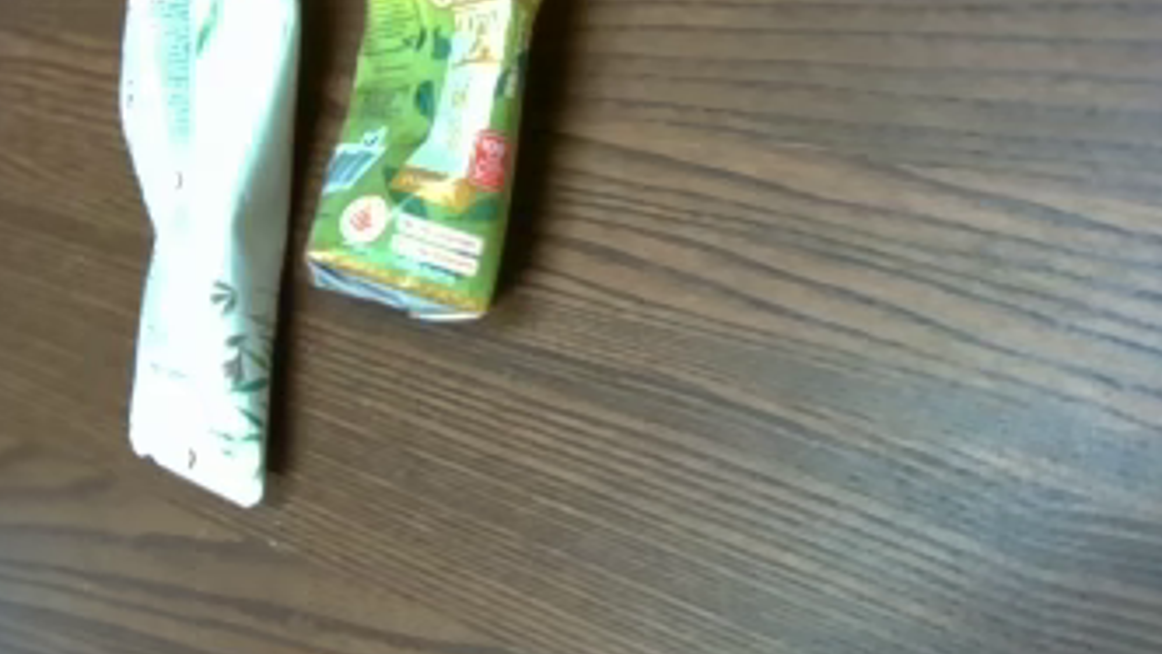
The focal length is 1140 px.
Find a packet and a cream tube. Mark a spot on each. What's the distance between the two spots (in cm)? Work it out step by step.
Packet: at (411, 211), depth ≈ 32.3 cm
Cream tube: at (208, 47), depth ≈ 35.7 cm
Gap in the image plane ≈ 8.8 cm
Depth gap = 35.7 - 32.3 = 3.4 cm
Distance = √(gap in the image plane² + depth gap²) = √(8.8² + 3.4²) = 9.4 cm
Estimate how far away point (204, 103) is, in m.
0.35
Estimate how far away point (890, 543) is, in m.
0.30
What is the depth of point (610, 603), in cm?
33.1
